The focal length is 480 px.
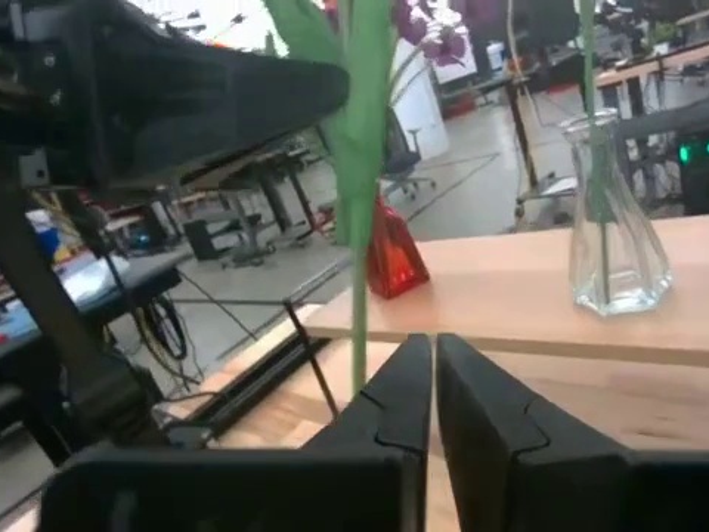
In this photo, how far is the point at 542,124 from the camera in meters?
3.519

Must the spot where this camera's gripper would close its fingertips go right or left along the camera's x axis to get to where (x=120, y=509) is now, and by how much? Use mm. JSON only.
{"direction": "left", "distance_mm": 35}

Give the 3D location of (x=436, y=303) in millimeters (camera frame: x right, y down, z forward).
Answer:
(74, 34, 427)

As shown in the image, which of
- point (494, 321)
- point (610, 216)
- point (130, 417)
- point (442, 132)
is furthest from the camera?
point (442, 132)

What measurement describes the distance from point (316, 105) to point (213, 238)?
5695 mm

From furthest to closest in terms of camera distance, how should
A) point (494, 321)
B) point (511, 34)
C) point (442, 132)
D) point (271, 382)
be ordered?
point (442, 132) → point (511, 34) → point (271, 382) → point (494, 321)

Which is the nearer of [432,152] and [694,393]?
[694,393]

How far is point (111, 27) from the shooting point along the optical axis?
14.7 cm

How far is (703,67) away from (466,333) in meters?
2.973

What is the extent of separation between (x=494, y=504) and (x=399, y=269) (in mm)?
411

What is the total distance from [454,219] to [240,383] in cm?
349.1

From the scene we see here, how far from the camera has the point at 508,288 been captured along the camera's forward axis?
0.400 m

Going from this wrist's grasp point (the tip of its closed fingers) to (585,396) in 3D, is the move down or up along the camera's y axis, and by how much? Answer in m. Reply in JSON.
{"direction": "down", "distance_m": 0.110}

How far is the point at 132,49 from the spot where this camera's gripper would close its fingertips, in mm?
129

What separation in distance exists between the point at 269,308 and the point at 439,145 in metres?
2.963

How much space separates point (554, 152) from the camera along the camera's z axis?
3.566m

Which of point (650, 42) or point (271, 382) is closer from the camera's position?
point (271, 382)

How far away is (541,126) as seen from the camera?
3.523 metres

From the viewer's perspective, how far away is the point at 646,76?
265.7 centimetres

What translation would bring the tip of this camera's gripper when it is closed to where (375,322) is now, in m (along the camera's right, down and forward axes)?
(0.002, 0.033, 0.329)

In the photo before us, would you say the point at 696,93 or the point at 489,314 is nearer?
the point at 489,314

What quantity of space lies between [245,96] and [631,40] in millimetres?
3310

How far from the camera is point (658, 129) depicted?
2.549 metres

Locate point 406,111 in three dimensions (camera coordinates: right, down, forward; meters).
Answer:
(0.605, -1.765, 5.462)

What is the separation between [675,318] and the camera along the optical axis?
28.3 centimetres

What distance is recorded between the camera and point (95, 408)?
1.769 ft

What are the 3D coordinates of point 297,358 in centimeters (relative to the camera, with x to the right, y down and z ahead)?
(-8.7, 14.3, 74.9)
